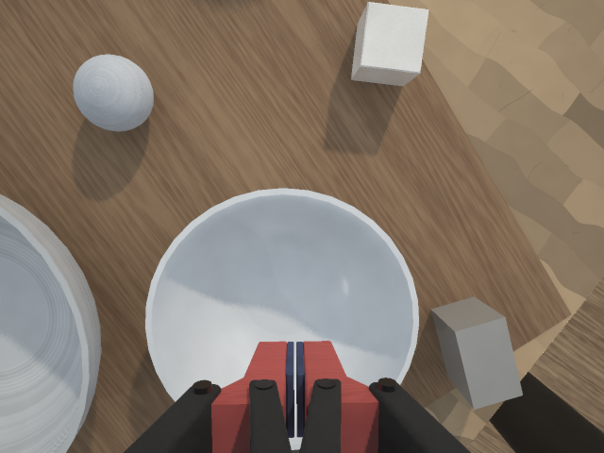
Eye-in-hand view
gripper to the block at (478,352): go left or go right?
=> Right
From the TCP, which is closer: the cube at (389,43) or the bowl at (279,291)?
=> The bowl
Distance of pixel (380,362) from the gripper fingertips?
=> 10.5 centimeters
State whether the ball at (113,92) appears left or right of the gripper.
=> Left
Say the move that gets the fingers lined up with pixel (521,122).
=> Right: 14.2 centimeters and up: 10.2 centimeters
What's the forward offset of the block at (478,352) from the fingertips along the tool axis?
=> 8.8 centimeters
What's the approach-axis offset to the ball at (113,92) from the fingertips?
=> 7.7 centimeters
